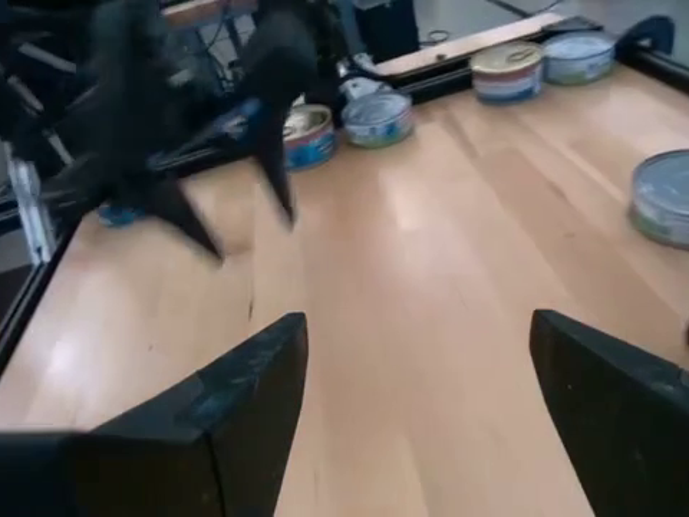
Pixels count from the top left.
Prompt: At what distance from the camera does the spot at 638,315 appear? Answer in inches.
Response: 11.8 inches, roughly.

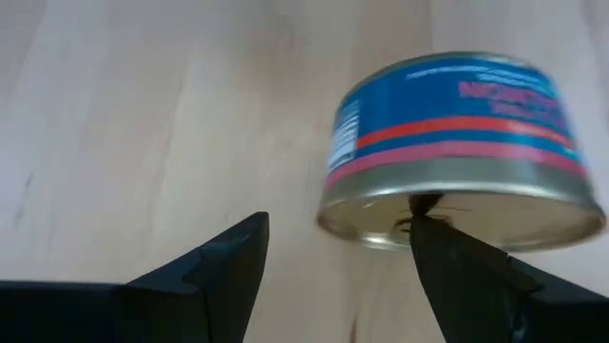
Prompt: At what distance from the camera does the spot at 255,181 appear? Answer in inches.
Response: 6.1 inches, roughly.

